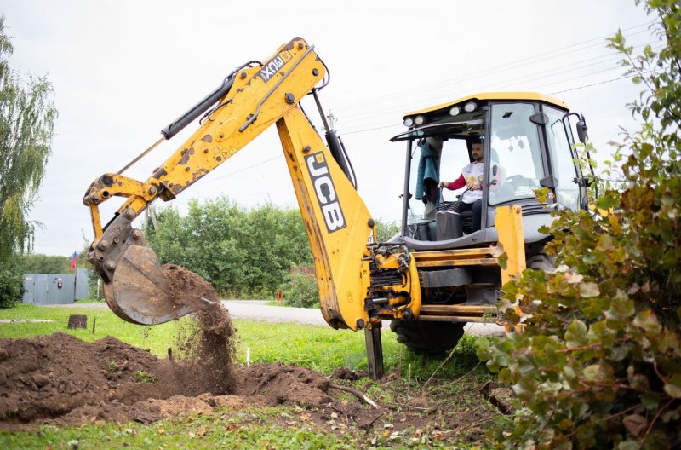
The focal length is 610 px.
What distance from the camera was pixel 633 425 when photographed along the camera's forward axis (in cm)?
230

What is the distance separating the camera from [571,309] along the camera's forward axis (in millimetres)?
2830

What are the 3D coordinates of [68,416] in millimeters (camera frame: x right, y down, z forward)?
(-2283, 1604, 5086)

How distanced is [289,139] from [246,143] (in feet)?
1.72

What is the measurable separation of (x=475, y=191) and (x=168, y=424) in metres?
3.96

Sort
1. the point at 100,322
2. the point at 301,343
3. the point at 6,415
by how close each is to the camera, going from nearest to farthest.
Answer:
the point at 6,415
the point at 301,343
the point at 100,322

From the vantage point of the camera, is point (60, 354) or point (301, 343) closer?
point (60, 354)

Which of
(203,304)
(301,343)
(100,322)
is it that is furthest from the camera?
(100,322)

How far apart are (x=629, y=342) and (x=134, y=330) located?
1416 centimetres

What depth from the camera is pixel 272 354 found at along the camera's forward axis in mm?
9086

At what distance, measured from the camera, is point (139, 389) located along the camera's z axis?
6312 millimetres

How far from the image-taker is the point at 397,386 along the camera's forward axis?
265 inches

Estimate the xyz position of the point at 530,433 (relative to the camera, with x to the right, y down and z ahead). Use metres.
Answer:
(0.91, 1.00, 2.91)

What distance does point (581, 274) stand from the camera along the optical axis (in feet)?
9.62

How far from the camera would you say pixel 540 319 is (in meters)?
3.00

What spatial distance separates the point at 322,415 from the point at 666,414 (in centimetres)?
369

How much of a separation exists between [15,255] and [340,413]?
68.0 feet

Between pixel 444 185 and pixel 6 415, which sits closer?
pixel 6 415

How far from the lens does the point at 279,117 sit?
6477 millimetres

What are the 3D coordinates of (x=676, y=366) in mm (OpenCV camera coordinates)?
(1220, 512, 2201)

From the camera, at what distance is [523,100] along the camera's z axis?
21.9 ft

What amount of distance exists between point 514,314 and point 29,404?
4477 mm

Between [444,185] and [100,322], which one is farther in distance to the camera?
[100,322]
